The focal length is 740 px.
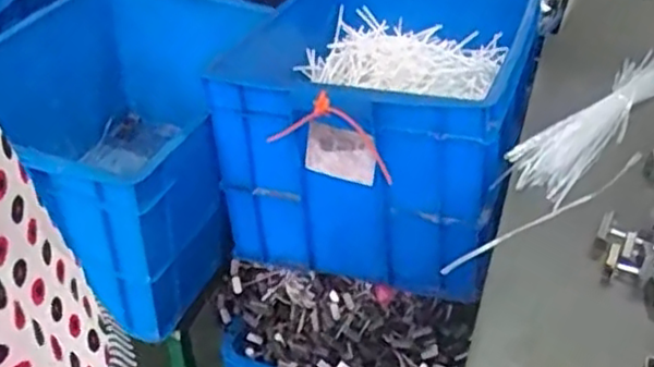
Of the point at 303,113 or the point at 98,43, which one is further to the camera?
the point at 98,43

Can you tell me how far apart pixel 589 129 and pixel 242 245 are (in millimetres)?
566

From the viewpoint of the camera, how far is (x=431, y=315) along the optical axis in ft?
3.86

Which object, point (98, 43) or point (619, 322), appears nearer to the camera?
point (619, 322)

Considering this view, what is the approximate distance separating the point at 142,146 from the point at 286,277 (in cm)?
54.8

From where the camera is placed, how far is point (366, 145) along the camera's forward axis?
3.223ft

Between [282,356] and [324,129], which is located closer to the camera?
[324,129]

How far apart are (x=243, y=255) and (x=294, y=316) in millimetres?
133

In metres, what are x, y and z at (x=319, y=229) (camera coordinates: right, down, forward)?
(-0.010, 0.069, 1.117)

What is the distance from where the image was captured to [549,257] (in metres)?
0.83

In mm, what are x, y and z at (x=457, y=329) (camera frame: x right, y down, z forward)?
(206, 231, 1156)

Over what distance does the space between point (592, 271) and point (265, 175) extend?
1.608 ft

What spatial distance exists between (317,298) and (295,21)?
1.835 feet

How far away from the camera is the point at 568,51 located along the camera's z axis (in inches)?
50.99

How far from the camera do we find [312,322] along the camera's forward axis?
1195 millimetres

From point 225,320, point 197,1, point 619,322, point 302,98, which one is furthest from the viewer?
point 197,1

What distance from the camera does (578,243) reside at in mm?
836

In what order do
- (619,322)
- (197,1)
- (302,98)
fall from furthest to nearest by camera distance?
(197,1) → (302,98) → (619,322)

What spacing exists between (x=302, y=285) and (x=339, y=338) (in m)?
0.11

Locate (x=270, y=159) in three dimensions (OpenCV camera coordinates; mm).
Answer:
(-81, -35, 1077)

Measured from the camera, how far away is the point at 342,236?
1.11 meters

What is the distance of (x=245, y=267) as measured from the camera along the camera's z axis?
122.1cm

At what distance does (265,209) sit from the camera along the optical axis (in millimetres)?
1131
